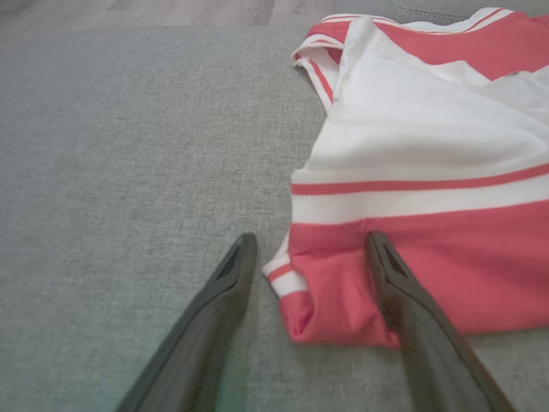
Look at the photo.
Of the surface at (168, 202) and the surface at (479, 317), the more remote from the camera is the surface at (168, 202).
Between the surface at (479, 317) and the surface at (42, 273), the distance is 5.7 in.
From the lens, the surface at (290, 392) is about 2.8 in away.
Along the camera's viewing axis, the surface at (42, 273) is 4.0 in out.
